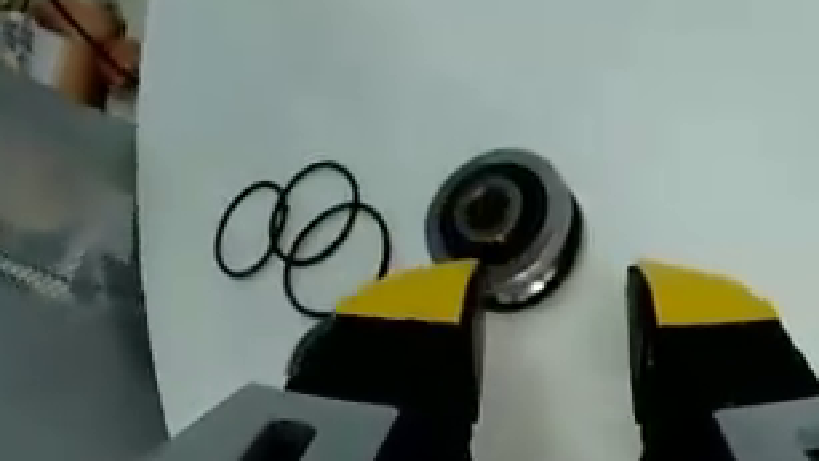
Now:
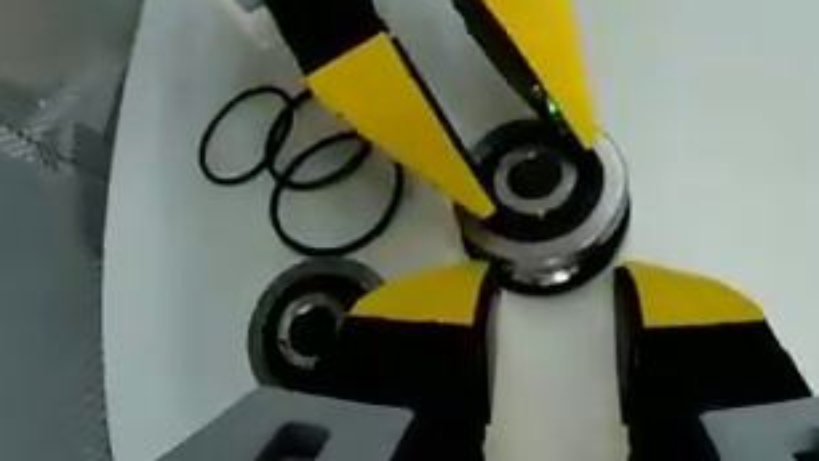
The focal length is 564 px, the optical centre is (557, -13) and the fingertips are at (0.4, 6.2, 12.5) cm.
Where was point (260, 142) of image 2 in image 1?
[264, 232]
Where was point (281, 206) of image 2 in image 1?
[293, 283]
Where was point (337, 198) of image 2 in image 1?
[339, 265]
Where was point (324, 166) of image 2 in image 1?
[322, 239]
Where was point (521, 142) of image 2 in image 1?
[473, 179]
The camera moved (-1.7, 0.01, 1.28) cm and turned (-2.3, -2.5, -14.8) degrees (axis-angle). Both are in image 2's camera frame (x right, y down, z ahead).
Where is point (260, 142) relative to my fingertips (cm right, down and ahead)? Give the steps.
Match in image 1: (264, 232)
Lens distortion: too large to triangulate
Depth by eye ~ 17.2 cm
Right of the camera ~ -10.4 cm
Down from the camera ~ 5.4 cm
From the fingertips = (right, down, depth) - fingertips = (-10.4, 5.4, 17.2) - (0.4, 6.2, 12.5) = (-10.8, -0.8, 4.7) cm
Between the fingers? no
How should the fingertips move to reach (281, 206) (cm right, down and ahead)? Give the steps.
Match in image 1: (293, 283)
Lens distortion: too large to triangulate
Depth by eye ~ 15.0 cm
Right of the camera ~ -8.5 cm
Down from the camera ~ 6.8 cm
From the fingertips = (right, down, depth) - fingertips = (-8.5, 6.8, 15.0) - (0.4, 6.2, 12.5) = (-8.9, 0.6, 2.5) cm
Between the fingers? no
